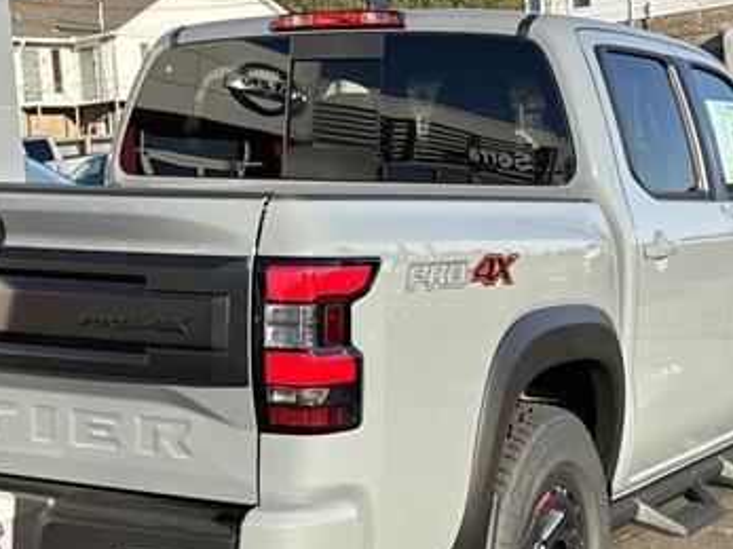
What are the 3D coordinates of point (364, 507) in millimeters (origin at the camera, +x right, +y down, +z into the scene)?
(-4, 521, 3094)

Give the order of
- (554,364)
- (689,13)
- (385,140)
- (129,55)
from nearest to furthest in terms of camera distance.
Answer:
(554,364), (385,140), (689,13), (129,55)

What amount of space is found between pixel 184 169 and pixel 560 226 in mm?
1736

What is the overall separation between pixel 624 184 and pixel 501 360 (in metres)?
1.14

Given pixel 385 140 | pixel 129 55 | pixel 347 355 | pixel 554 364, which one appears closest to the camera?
pixel 347 355

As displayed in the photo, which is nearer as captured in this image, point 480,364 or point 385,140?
point 480,364

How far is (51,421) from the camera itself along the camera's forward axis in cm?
321

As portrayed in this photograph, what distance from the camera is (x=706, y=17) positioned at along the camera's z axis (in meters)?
34.5

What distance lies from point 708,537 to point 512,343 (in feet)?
8.75

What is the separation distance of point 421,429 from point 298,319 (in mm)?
477

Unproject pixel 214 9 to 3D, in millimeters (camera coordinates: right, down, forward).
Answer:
(-5673, -9853, 52238)

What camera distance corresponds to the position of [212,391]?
3009 millimetres

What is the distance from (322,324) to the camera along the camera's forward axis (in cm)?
299

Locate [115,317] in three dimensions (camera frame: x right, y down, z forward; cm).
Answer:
(-56, 10, 307)

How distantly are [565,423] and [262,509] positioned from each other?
1212 mm

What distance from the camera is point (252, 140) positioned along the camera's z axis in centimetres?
499

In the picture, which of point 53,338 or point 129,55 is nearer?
point 53,338

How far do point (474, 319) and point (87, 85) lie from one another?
48888 mm

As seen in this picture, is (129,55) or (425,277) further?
(129,55)

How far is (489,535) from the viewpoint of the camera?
3.56 metres

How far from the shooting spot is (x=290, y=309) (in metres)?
2.96

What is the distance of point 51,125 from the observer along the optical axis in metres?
50.9

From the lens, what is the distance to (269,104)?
196 inches
